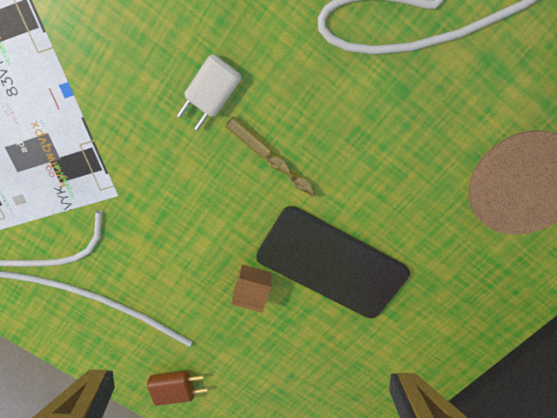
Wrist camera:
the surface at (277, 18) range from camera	36.8 centimeters.
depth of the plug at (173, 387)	49.2 centimeters.
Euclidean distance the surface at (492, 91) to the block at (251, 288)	27.9 centimeters.
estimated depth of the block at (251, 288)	43.3 centimeters.
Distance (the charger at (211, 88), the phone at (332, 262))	20.6 centimeters.
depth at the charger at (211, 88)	37.2 centimeters.
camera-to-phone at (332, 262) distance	44.5 centimeters.
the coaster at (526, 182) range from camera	41.9 centimeters.
